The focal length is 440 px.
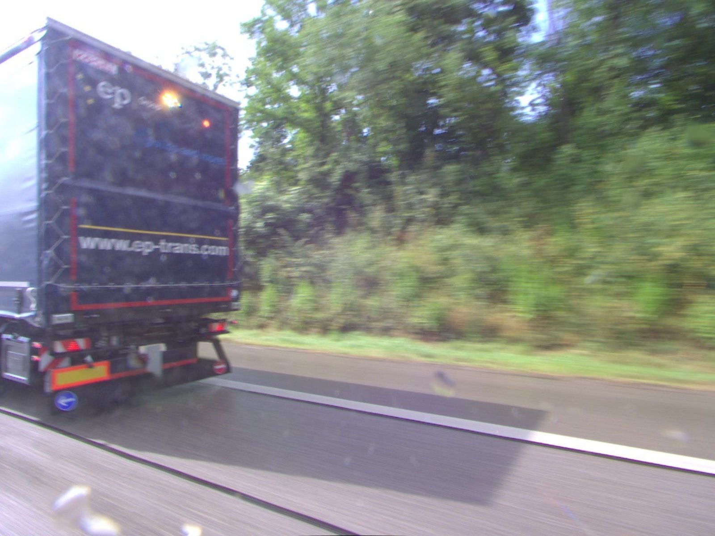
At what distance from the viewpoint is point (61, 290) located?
13.4ft

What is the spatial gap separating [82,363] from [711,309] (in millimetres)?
10394

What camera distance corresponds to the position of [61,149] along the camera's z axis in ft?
13.5

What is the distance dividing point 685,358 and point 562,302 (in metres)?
2.52

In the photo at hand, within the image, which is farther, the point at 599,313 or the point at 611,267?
the point at 611,267

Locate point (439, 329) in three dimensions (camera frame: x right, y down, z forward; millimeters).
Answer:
(2055, 1506, 11069)

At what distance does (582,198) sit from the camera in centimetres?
1356

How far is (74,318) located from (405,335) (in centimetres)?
843

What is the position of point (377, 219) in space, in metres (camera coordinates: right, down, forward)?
(0.78, -1.79, 16.80)

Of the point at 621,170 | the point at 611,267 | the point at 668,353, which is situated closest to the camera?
the point at 668,353

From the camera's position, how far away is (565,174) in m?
13.5

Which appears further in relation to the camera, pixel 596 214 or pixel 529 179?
pixel 529 179

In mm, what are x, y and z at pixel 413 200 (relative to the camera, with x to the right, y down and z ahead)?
(1924, -2222, 15170)

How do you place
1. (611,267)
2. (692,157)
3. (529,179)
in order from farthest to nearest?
(529,179)
(692,157)
(611,267)

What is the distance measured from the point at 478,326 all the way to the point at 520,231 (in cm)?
338

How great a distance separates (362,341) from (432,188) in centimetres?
760

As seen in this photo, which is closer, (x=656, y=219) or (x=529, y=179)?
(x=656, y=219)

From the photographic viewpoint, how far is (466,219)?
14361 millimetres

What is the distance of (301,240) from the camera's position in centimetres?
1707

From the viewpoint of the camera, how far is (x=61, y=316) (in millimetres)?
4036

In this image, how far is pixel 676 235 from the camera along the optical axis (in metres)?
10.2

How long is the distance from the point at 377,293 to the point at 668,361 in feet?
23.7

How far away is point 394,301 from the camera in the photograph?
12.5 meters
